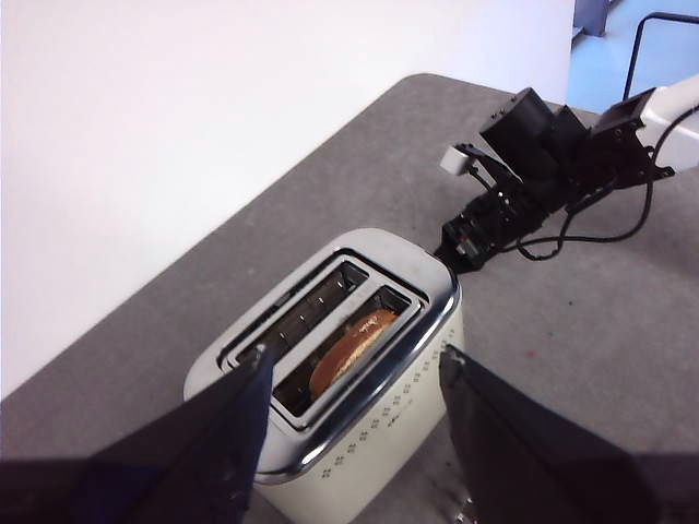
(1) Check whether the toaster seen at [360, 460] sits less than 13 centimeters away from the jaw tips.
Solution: No
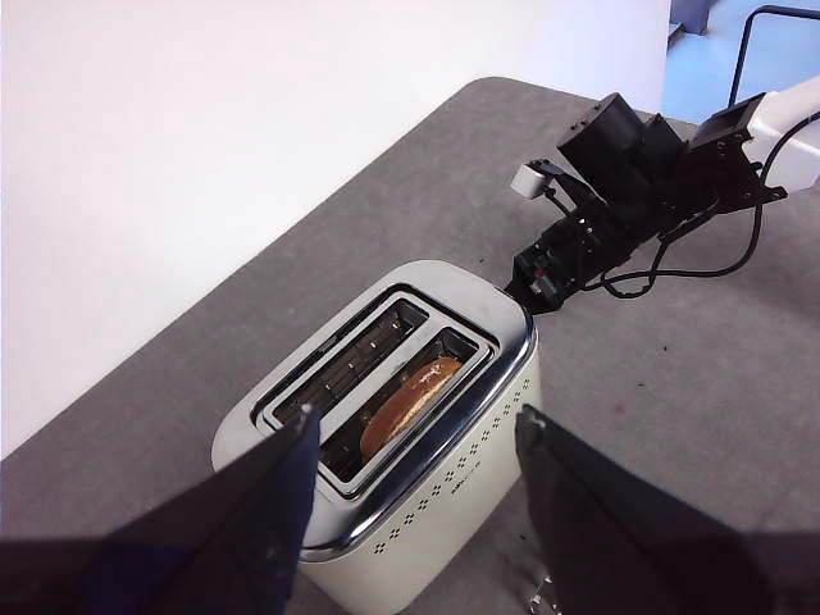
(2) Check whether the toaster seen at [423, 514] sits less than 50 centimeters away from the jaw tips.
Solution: Yes
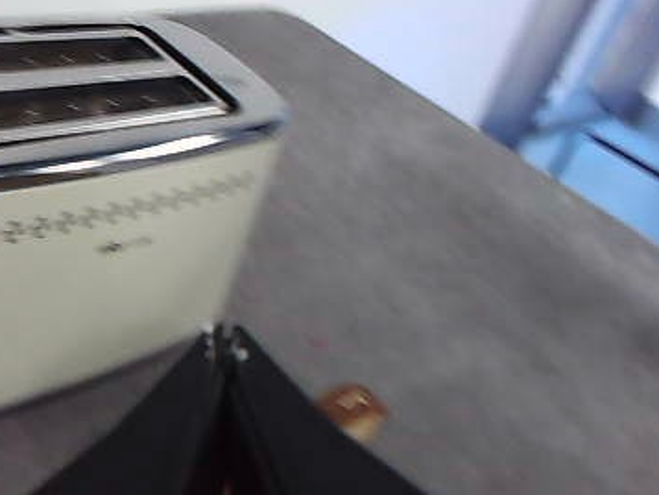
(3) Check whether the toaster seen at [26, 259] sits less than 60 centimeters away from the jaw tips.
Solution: Yes
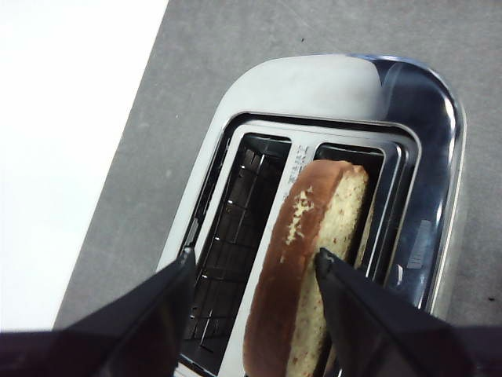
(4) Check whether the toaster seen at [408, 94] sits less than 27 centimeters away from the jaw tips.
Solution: Yes
